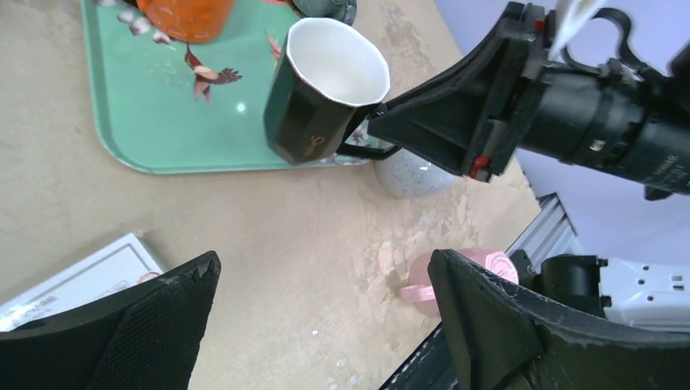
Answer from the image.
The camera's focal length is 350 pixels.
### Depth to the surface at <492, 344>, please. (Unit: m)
About 0.101 m from the camera.

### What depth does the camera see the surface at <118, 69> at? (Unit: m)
About 0.324 m.

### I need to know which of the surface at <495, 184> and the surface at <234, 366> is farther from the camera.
It's the surface at <495, 184>.

